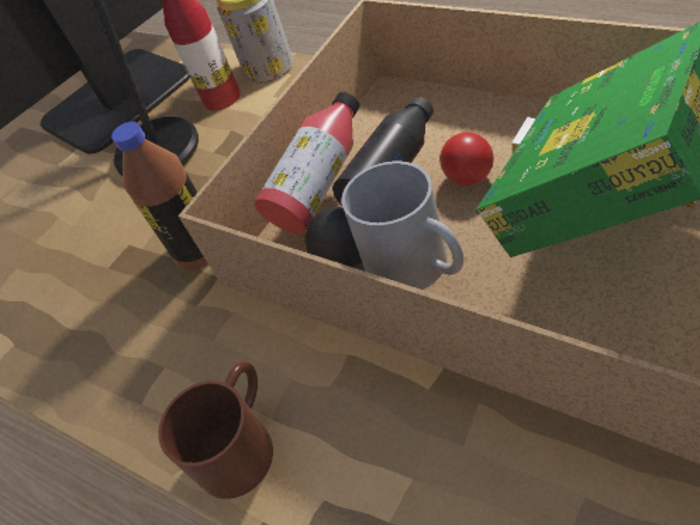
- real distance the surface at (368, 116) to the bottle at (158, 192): 13 inches
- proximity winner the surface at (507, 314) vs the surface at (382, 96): the surface at (507, 314)
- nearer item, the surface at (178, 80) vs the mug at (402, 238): the mug at (402, 238)
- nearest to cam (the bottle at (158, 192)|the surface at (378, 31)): the bottle at (158, 192)
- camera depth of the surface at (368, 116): 35 inches
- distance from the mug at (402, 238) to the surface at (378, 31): 16 inches
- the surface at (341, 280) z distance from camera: 23 inches
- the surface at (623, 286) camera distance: 25 inches
